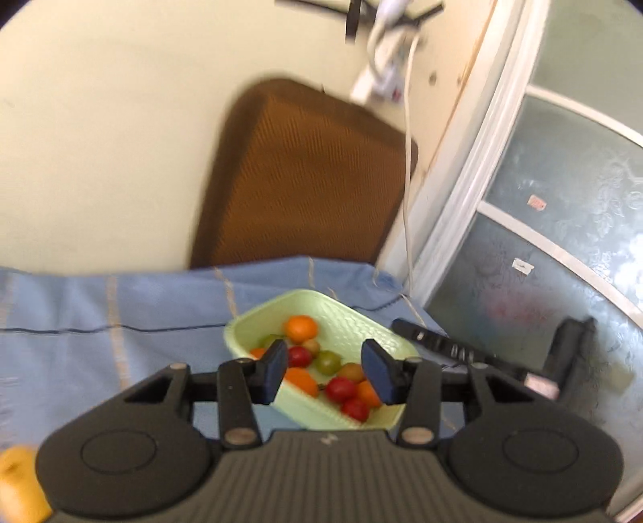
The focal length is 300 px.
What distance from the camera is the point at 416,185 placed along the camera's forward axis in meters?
0.601

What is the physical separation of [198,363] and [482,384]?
0.873 feet

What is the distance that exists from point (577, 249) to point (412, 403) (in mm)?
520

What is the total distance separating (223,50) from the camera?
0.265 m

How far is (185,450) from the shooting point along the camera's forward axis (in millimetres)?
52

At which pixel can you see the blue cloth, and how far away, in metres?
[100,302], 0.272 metres

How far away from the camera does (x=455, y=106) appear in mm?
535

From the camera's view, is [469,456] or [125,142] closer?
[469,456]

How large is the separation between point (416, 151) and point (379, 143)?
0.113m

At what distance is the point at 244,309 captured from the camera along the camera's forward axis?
1.241 feet

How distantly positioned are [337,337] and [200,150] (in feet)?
0.964

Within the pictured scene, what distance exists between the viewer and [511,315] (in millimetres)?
490

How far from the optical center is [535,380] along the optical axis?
0.181 m

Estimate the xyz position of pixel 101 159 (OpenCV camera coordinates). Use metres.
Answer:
(-0.265, -0.137, 0.253)

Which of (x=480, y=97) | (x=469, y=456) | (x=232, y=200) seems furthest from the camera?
(x=480, y=97)

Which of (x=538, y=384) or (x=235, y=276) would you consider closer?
(x=538, y=384)

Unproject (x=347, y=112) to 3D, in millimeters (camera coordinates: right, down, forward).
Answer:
(25, -235, 380)

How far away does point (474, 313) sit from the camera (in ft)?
1.816
